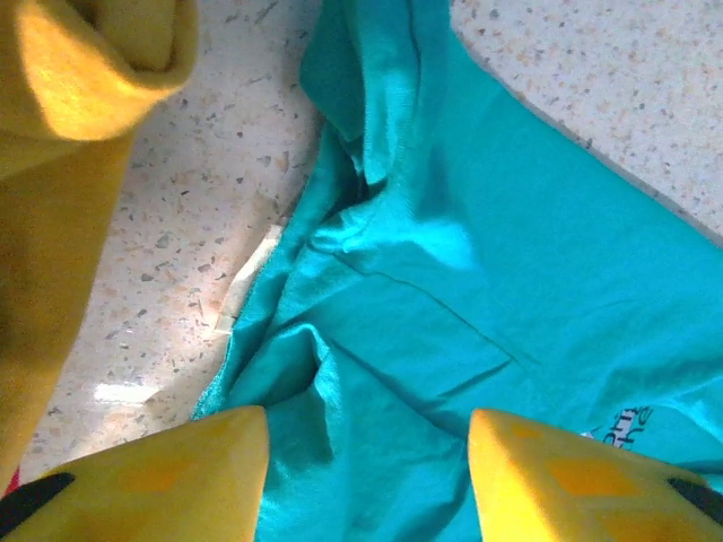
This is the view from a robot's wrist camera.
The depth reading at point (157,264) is 13 cm.
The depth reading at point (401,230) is 15 cm.
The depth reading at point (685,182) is 21 cm.
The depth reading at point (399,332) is 17 cm.
